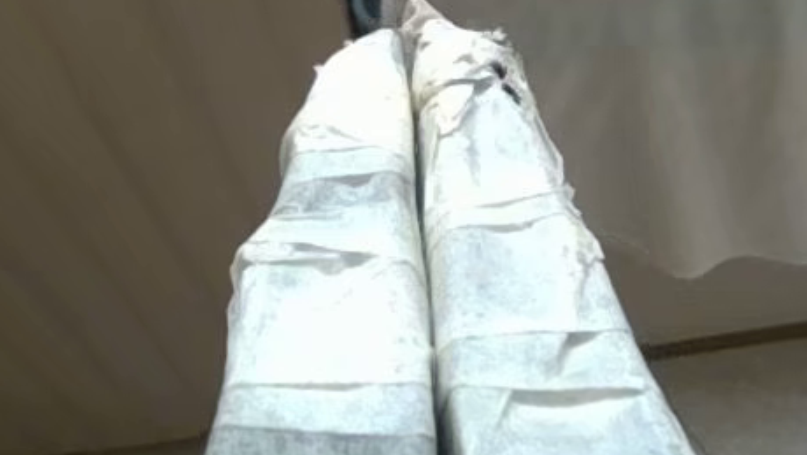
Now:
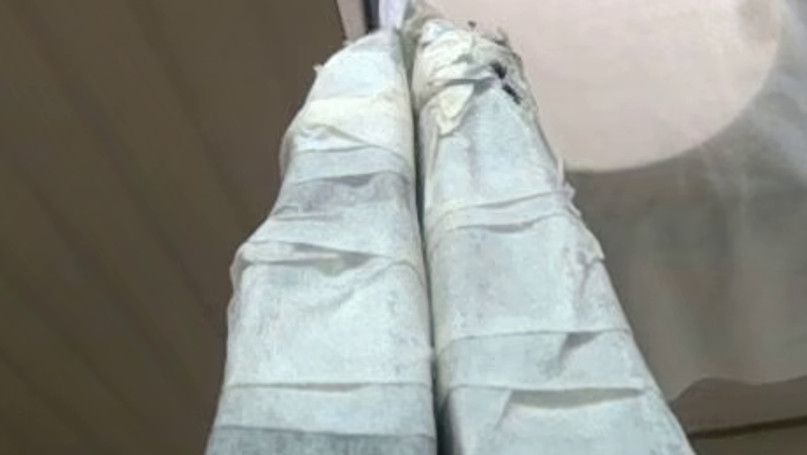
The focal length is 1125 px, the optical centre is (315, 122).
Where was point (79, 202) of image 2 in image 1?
out of view
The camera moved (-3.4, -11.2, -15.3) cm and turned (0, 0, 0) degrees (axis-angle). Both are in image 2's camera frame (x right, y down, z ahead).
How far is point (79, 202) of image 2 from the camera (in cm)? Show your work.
In image 1: out of view, so can't triangulate
Depth by eye: about 53.2 cm
